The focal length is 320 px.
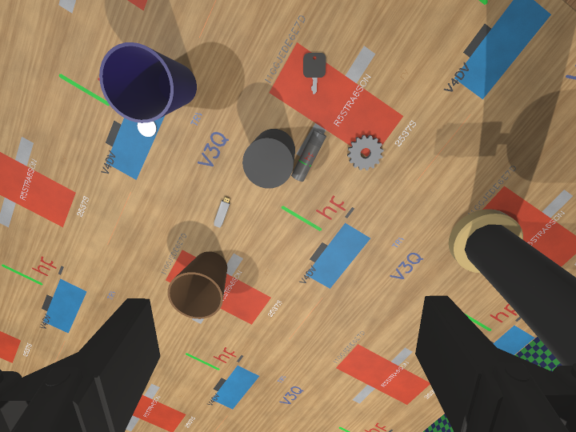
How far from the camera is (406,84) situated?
38.4cm

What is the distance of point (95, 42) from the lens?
1.259 ft

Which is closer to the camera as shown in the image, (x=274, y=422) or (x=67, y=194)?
(x=67, y=194)

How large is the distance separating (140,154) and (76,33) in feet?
0.496

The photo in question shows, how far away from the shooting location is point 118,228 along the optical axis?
0.475 meters

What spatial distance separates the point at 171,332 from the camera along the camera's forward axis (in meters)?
0.544

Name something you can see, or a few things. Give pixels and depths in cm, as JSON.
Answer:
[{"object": "cylinder", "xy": [270, 158], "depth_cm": 34.5}, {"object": "key", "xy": [314, 67], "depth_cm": 38.0}, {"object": "coin", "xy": [147, 129], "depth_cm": 41.7}, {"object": "gear", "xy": [368, 159], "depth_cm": 41.2}, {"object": "battery", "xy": [308, 155], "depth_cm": 40.3}, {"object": "cup", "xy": [144, 82], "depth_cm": 36.5}]

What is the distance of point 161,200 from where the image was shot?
1.493 feet

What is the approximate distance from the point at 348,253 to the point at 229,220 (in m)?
0.179

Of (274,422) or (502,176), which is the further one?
(274,422)

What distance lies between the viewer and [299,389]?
1.898 ft

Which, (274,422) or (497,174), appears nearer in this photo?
(497,174)

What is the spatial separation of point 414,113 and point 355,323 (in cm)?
32.6

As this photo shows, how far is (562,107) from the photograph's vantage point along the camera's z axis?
38.6cm

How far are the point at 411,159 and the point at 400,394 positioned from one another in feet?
1.381

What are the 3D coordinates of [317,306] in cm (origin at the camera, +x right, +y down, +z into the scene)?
(4.6, 14.3, 51.0)

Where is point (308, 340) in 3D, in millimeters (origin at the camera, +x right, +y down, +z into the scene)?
(34, 206, 536)

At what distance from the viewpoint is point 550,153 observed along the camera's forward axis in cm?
40.6
